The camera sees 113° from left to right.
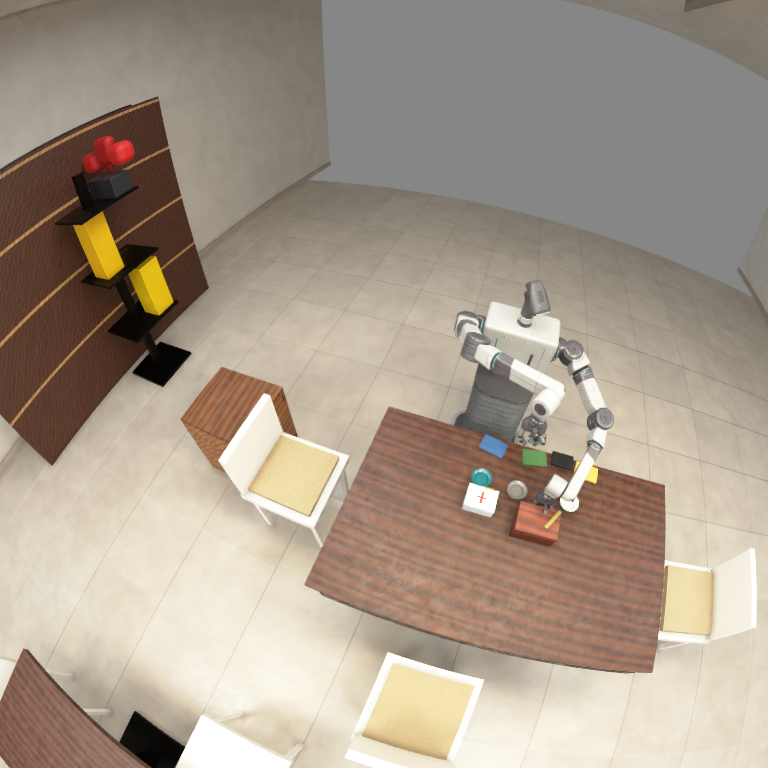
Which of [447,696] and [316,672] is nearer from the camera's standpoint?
[447,696]

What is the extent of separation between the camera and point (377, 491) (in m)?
1.722

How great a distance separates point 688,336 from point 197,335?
5.509m

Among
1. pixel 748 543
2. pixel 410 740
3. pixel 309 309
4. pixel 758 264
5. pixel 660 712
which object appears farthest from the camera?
pixel 758 264

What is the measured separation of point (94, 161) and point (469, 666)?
4191 mm

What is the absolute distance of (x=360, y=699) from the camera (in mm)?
1649

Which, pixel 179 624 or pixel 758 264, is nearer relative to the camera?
pixel 179 624

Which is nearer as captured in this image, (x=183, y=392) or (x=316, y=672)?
(x=316, y=672)

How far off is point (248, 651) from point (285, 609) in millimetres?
359

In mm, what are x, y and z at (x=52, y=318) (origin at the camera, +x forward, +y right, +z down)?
(2276, -2643, -522)

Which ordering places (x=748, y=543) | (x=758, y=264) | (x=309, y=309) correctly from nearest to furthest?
(x=748, y=543) < (x=309, y=309) < (x=758, y=264)

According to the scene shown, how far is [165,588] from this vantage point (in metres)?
2.003

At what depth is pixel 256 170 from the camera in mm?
5004

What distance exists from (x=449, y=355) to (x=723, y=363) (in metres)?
3.438

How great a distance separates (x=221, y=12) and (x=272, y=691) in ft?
21.703

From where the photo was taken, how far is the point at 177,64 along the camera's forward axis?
2.875 m

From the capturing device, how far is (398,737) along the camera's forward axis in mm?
1159

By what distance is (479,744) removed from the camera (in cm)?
144.0

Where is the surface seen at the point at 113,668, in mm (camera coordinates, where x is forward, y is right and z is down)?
(1578, -1731, 1820)

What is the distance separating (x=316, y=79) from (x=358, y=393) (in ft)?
19.680

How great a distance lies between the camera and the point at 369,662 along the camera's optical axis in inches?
70.79

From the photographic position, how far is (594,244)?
16.143ft

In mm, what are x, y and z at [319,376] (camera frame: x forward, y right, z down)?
(3197, -535, -62)
